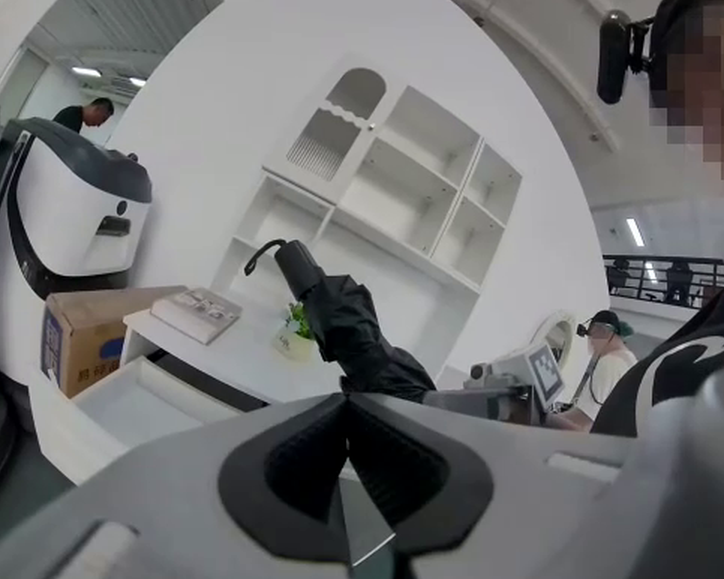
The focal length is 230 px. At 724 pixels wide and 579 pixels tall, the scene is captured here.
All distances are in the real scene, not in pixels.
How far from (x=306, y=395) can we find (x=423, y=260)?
67.1 cm

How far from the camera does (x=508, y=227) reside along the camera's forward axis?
0.946 metres

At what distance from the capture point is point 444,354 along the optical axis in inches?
38.12

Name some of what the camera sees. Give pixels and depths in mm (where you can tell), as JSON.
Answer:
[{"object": "umbrella", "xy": [345, 326], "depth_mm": 177}, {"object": "drawer", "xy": [131, 407]}]

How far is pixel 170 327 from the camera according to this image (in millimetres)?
439

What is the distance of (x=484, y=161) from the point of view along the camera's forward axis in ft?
3.260

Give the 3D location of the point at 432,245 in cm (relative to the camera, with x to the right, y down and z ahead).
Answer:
(28.3, -17.7, 87.9)

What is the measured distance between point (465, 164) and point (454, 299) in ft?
2.094

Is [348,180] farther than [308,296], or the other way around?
[348,180]

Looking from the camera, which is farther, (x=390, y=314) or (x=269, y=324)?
(x=390, y=314)

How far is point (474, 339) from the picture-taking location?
1.275 m

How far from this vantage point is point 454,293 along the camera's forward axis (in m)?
1.090

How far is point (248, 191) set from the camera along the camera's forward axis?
3.025ft

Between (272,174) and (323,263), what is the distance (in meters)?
0.449

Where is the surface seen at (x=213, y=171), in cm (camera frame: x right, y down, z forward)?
(-70.3, -56.4, 87.6)

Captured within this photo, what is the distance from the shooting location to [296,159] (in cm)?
77.7

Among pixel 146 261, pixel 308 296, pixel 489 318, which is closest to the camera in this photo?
pixel 308 296

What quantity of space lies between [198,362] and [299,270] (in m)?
0.394
